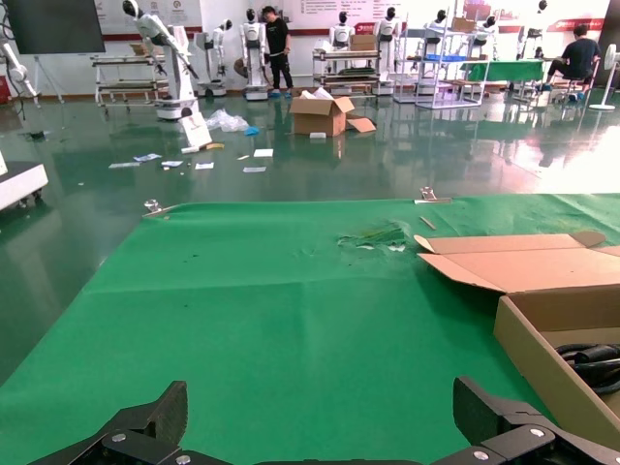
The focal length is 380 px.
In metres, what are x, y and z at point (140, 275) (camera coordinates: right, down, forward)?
(-0.253, 0.068, 0.575)

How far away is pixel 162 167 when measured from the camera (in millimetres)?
3230

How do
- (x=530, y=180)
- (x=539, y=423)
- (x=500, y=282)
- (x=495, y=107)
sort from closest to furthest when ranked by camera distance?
(x=539, y=423)
(x=500, y=282)
(x=530, y=180)
(x=495, y=107)

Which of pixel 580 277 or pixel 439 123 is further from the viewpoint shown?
pixel 439 123

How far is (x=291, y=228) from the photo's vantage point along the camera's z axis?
0.71m

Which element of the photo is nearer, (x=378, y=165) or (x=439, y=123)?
(x=378, y=165)

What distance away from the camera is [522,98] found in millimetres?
5137

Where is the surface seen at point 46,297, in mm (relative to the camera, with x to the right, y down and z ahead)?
(-1152, 297, 1658)

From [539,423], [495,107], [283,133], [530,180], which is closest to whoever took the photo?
[539,423]

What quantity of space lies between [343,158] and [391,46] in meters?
2.56

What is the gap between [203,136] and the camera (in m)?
3.63

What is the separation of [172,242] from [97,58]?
5472 millimetres

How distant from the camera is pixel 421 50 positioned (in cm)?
479.1

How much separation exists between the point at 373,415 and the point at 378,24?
17.833 ft

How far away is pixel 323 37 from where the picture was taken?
532.8 centimetres

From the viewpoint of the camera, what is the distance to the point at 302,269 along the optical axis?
1.902 feet

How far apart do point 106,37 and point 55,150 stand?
8.016ft

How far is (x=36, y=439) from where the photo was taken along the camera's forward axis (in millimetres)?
335

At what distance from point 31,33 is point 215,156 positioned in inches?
117.16

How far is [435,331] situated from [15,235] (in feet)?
8.22

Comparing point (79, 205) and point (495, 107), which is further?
point (495, 107)

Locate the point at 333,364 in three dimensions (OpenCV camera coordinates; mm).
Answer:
(28, 144, 408)

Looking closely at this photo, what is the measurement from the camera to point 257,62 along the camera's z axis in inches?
203.91
